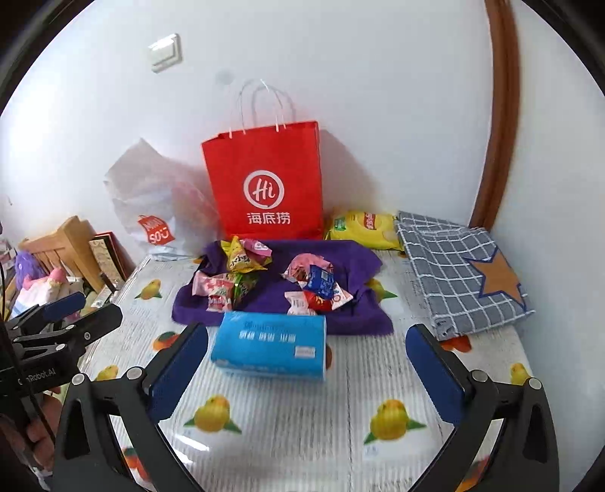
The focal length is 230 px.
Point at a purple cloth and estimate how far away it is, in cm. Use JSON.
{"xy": [356, 263], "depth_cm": 45.3}
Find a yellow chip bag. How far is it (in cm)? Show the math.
Pixel: (238, 260)
Opposite edges: (227, 269), (246, 252)
Size in the image = sqrt((246 - 227)^2 + (269 - 252)^2) = 25 px
True size: about 4.5 cm
Distance from the camera = focal length * true size / size in the image = 230 * 4.5 / 25 = 41.4 cm
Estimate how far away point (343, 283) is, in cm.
43.5
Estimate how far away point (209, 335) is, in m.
0.370
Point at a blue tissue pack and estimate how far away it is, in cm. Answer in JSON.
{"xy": [253, 344], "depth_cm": 29.1}
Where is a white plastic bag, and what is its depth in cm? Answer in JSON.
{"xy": [160, 207], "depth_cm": 42.3}
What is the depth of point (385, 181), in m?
0.530
